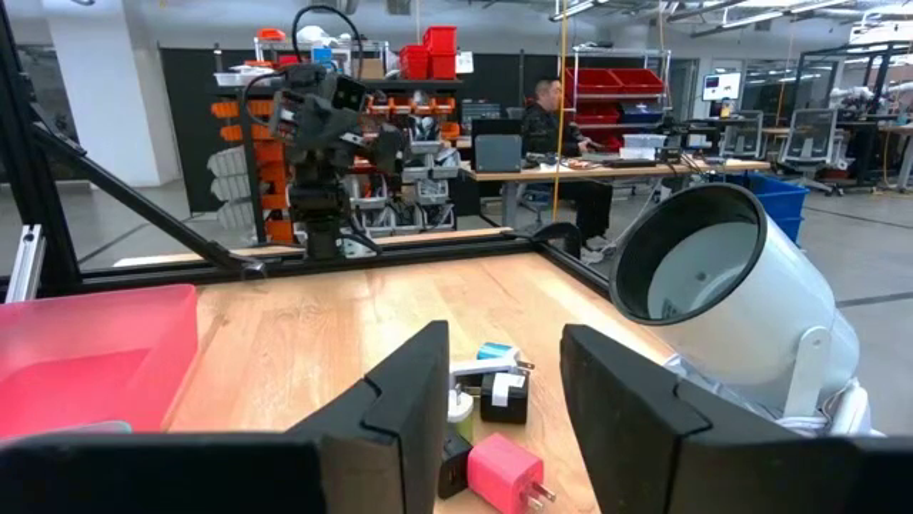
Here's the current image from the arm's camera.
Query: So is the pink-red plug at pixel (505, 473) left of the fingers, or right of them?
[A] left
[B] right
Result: [B] right
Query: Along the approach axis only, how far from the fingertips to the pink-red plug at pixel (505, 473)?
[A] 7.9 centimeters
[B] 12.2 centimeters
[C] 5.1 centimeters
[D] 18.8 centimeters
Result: [B] 12.2 centimeters
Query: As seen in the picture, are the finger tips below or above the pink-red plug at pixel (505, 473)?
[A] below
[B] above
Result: [B] above
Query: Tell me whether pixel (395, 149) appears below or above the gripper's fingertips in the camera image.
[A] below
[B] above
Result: [B] above
